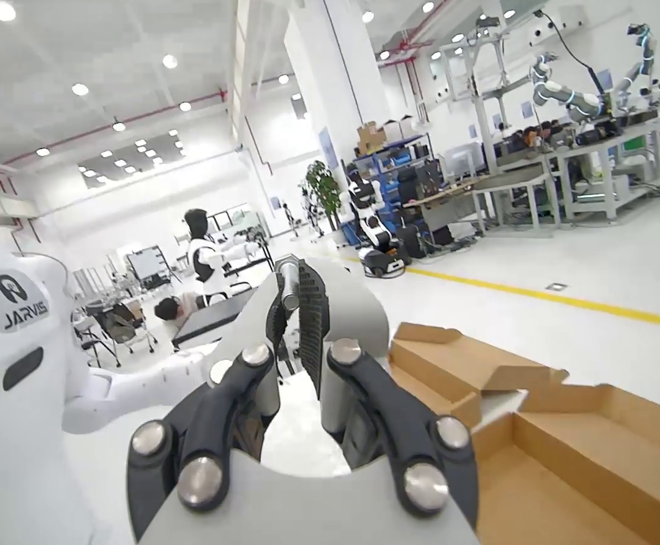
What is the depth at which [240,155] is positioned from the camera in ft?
22.959

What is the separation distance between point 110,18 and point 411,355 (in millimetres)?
5520

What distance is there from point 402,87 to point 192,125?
5.084 metres

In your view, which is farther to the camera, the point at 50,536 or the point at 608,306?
the point at 608,306

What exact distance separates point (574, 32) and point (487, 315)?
575.6 centimetres

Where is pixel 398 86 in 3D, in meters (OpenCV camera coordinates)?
(1.598, -4.526, 7.284)

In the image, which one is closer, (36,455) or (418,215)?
(36,455)

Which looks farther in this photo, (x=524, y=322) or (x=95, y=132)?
(x=95, y=132)

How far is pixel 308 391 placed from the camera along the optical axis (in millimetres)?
833

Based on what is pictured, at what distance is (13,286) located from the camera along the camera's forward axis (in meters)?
0.286

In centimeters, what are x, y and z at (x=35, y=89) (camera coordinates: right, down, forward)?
(-452.0, -281.8, 411.8)

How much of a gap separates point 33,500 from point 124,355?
4.736 m

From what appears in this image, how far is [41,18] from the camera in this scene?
3122 mm

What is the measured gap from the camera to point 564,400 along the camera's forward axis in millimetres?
532

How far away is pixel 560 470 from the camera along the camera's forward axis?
1.342 feet

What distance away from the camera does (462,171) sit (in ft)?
14.432

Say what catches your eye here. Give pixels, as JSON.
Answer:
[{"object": "short metal pin", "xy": [289, 279]}]

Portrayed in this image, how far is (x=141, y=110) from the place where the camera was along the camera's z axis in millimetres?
6007
